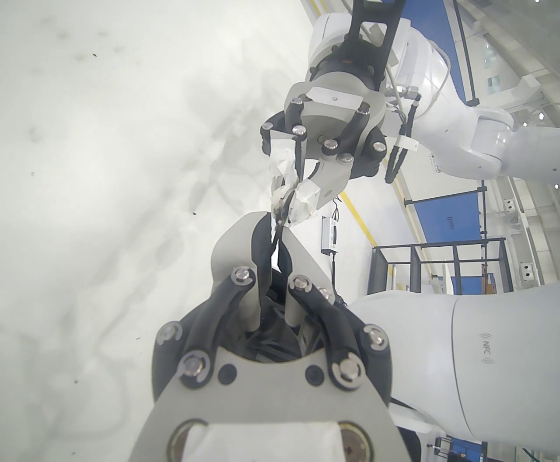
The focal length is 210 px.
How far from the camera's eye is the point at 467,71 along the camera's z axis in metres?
2.01

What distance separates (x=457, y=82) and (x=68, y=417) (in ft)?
11.33

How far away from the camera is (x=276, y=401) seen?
0.178 ft

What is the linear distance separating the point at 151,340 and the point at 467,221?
16.618ft

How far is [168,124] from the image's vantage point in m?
0.17

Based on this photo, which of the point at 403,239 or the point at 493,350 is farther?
the point at 403,239

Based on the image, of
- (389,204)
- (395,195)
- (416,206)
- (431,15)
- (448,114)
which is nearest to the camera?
(448,114)

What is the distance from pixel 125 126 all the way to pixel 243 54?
19.7 cm

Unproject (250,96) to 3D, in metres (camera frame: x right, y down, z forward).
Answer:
(-0.027, -0.169, 0.260)

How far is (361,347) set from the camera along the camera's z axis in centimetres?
6.8

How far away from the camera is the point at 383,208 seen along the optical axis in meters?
2.93

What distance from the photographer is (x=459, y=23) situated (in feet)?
5.67

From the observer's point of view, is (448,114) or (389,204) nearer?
(448,114)

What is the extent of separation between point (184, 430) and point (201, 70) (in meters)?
0.27

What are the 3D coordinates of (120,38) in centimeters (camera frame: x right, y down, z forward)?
(-11.8, -14.9, 14.8)

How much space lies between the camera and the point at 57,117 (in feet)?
0.39

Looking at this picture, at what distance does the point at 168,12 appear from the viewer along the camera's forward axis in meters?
0.18

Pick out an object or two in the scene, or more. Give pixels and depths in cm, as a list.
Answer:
- key [280, 214]: 11.5 cm
